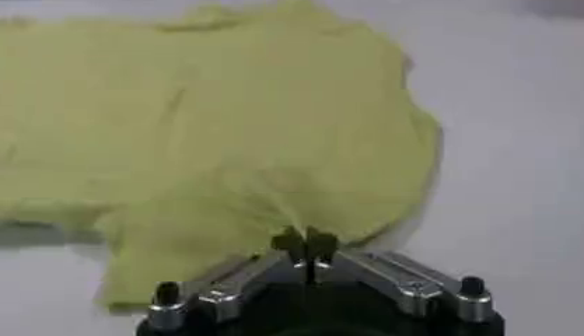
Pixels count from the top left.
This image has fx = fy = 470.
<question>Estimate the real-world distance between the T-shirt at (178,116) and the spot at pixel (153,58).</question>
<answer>0.136 metres</answer>
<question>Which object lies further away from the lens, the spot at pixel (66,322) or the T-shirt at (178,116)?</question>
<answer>the T-shirt at (178,116)</answer>
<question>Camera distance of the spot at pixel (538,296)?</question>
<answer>0.251 metres</answer>
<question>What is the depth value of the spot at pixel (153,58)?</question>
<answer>0.506 metres</answer>
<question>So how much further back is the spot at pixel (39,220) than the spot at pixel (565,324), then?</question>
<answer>0.065 metres</answer>
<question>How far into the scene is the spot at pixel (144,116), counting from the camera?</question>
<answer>0.406 metres</answer>
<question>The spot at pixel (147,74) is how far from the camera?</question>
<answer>0.473 metres</answer>
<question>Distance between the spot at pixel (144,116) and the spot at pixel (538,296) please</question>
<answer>0.325 metres</answer>
